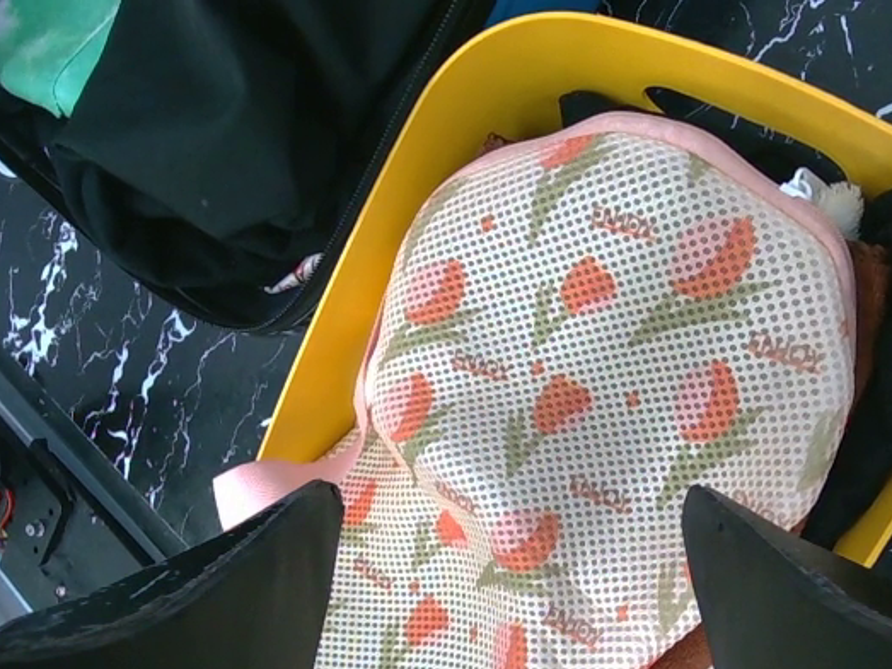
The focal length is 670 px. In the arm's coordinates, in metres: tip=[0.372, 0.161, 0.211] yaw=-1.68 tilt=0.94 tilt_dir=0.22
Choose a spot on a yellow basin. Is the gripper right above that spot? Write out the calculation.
Yellow basin: pixel (476, 86)
Going straight down, the gripper lands at: (618, 470)
Gap right in the image ≈ -0.052 m
Gap up in the image ≈ 0.144 m
Image right, in the arm's axes = (cos(yaw), sin(yaw)) = (cos(-1.68), sin(-1.68)) = (-0.109, -0.994)
Image up, in the arm's axes = (-sin(yaw), cos(yaw)) = (0.994, -0.109)
Move = gap right × image right + gap up × image up = -0.052 × (-0.109, -0.994) + 0.144 × (0.994, -0.109) = (0.149, 0.036) m
Goal = tip + move = (0.372, 0.161) + (0.149, 0.036) = (0.521, 0.197) m
Distance to move = √(0.149² + 0.036²) = 0.153 m
Lined up (within 0.02 m)? 0.153 ≥ 0.02, so no
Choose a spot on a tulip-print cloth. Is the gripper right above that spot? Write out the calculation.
Tulip-print cloth: pixel (596, 393)
Going straight down, the gripper lands at: (618, 470)
Gap right in the image ≈ -0.008 m
Gap up in the image ≈ 0.027 m
Image right, in the arm's axes = (cos(yaw), sin(yaw)) = (cos(-1.68), sin(-1.68)) = (-0.109, -0.994)
Image up, in the arm's axes = (-sin(yaw), cos(yaw)) = (0.994, -0.109)
Move = gap right × image right + gap up × image up = -0.008 × (-0.109, -0.994) + 0.027 × (0.994, -0.109) = (0.028, 0.005) m
Goal = tip + move = (0.372, 0.161) + (0.028, 0.005) = (0.400, 0.166) m
Distance to move = √(0.028² + 0.005²) = 0.028 m
Lined up (within 0.02 m)? 0.028 ≥ 0.02, so no
